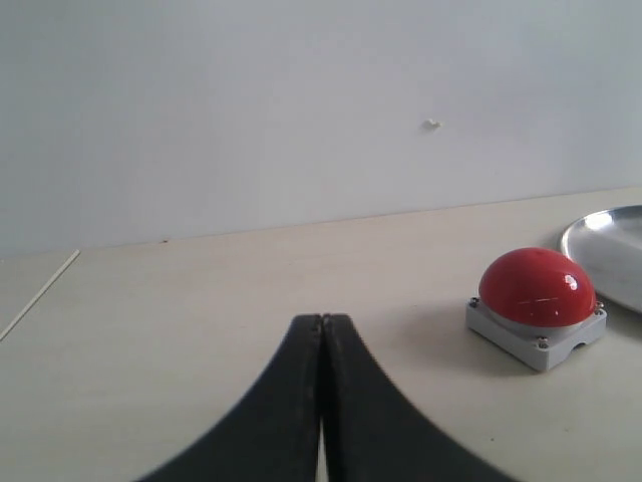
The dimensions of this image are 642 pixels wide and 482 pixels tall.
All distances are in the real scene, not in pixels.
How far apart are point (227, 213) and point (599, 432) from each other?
506 millimetres

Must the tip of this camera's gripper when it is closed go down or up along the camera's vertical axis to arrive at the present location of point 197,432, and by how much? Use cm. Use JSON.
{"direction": "down", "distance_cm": 13.4}

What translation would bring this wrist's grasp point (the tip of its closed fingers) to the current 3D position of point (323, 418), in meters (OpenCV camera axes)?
(-0.001, 0.009, -0.017)

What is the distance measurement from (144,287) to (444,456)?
0.59 m

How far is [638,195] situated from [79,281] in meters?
0.75

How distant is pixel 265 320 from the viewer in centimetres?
51.1

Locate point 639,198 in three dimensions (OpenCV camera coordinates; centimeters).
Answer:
(42.6, -2.7, 66.5)

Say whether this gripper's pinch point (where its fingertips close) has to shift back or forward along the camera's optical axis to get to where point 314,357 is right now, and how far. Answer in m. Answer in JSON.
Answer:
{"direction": "back", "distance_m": 0.026}

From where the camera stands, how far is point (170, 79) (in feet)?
2.00

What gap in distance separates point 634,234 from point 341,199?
0.36 metres

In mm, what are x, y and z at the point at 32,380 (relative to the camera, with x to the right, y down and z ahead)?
(-270, 151, 469)

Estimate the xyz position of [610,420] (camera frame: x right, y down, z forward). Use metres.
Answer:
(0.205, 0.142, 0.352)

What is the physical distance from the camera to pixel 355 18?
58.3 centimetres

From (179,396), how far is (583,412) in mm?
318

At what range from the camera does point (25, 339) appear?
53.3cm

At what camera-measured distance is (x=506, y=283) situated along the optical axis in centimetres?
41.3

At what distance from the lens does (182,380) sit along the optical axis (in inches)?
17.46

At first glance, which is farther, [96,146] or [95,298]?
[96,146]

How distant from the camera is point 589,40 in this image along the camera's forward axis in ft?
1.98

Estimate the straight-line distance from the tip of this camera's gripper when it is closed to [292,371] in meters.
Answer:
0.03

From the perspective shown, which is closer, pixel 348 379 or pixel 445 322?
pixel 348 379

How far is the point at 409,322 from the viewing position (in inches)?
18.90

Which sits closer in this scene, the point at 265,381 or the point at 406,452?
the point at 406,452

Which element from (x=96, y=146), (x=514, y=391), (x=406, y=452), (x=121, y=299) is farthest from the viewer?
(x=96, y=146)

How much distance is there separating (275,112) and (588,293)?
40.9 cm

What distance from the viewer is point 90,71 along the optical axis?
604mm

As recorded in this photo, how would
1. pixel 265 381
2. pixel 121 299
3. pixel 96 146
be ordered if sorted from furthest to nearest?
pixel 96 146, pixel 121 299, pixel 265 381
